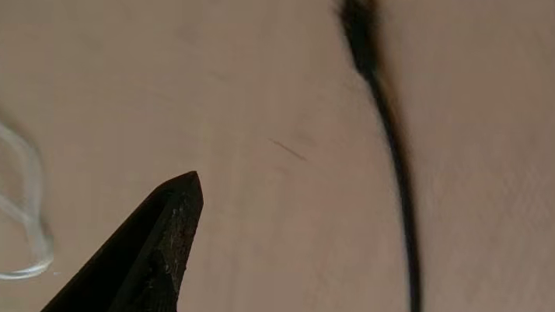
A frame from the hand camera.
estimated depth of the surface at [304, 180] (centimeters) ... 24.7
closer: the surface at [99, 115] or the surface at [398, 0] ... surface at [398, 0]
larger camera distance the surface at [511, 194] or the surface at [262, 303] ... surface at [262, 303]
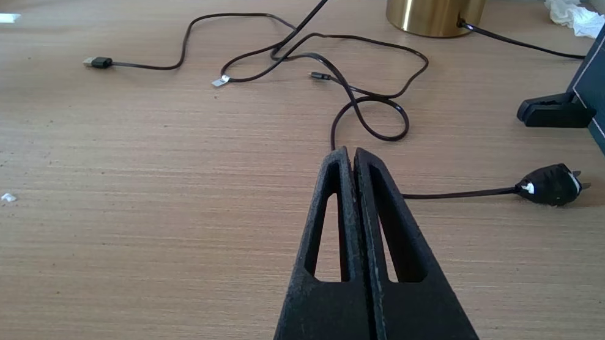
estimated depth of the surface at [243, 187] (centimeters) ... 31.5
closer: the surface at [577, 153] or the surface at [176, 40] ... surface at [577, 153]
larger camera distance the surface at [450, 235] or the surface at [599, 59] ... surface at [599, 59]
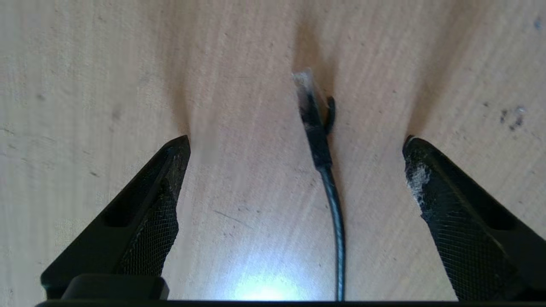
estimated depth of the surface at [466, 68] (centimeters) ... 11.1
closer: the surface at [507, 273] or the surface at [216, 70] ... surface at [507, 273]
larger camera distance the surface at [58, 196] or the surface at [87, 18] ... surface at [58, 196]
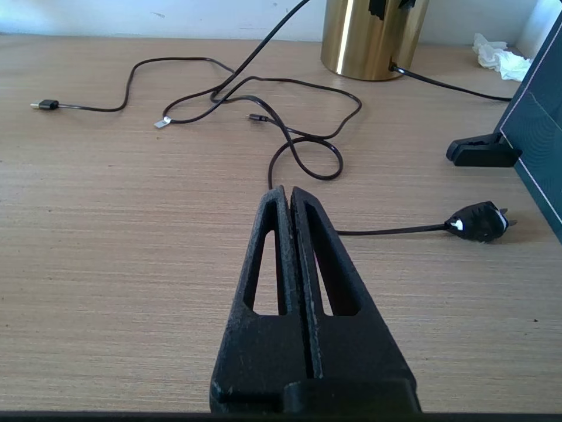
estimated depth of the bare counter seen at [57, 263] (centimeters) ... 27.5
closer: the surface at [148, 215] or the surface at [149, 72] ... surface at [148, 215]
larger camera distance the surface at [102, 236] or the surface at [54, 403] ... surface at [102, 236]
